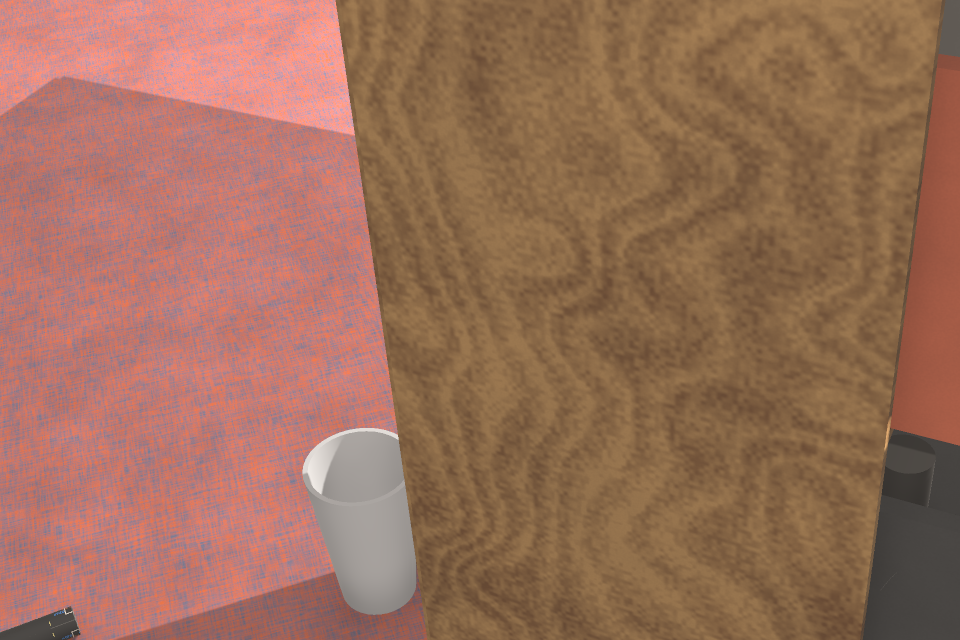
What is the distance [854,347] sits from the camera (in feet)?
1.491

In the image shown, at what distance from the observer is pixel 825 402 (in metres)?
0.472

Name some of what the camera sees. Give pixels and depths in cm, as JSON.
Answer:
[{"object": "cup", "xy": [365, 527], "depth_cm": 82.8}]

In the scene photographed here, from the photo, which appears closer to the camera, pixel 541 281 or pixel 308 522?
pixel 541 281

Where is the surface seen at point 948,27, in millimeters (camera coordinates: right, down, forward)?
(180, -112, 561)

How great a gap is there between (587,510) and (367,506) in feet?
0.922

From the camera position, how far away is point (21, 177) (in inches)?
52.30

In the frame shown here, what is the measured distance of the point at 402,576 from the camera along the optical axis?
2.856ft

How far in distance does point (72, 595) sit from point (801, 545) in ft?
1.808

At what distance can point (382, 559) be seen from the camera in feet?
2.789

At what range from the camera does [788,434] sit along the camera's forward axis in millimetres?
488

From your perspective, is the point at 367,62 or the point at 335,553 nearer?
the point at 367,62

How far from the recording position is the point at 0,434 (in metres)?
1.044

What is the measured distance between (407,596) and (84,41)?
34.83 inches

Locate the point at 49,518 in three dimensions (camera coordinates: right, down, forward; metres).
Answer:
(-0.286, 0.132, 0.971)

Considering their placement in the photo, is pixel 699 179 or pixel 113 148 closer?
pixel 699 179

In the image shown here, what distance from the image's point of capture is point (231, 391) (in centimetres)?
106.3

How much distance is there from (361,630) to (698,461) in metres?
0.413
